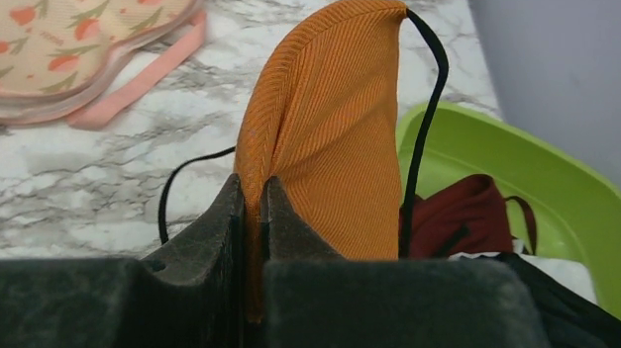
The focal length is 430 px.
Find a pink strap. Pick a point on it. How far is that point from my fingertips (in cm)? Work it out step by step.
Where the fingertips would meet: at (254, 183), depth: about 14.9 cm
Pink strap: at (91, 118), depth: about 40.0 cm
Ahead = object depth - fingertip depth = 40.0 - 14.9 = 25.1 cm
Right of the fingertips: about -16.4 cm
Down from the fingertips: about -3.0 cm
Straight-line distance = sqrt(ahead^2 + right^2 + down^2) = sqrt(25.1^2 + (-16.4)^2 + (-3.0)^2) = 30.1 cm
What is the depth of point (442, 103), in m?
0.426
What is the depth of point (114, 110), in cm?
41.0
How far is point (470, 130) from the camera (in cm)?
44.0
